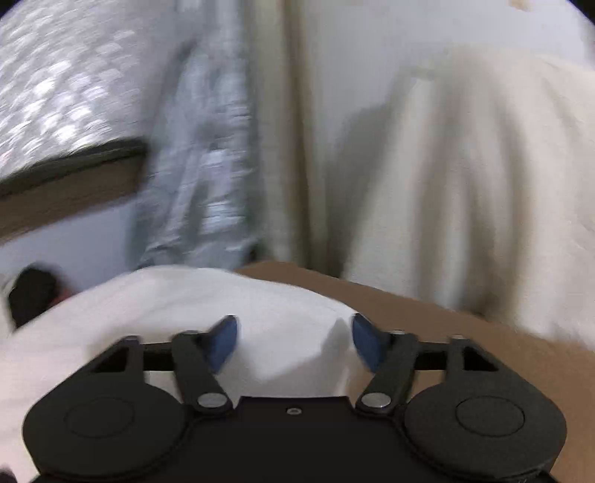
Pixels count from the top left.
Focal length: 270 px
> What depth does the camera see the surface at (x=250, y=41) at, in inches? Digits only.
28
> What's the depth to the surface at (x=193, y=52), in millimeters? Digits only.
661
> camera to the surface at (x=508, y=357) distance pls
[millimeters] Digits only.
286
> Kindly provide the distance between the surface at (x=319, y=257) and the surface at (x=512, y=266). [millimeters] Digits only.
744
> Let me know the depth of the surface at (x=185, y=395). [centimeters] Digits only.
6
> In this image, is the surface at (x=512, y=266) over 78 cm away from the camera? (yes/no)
No.
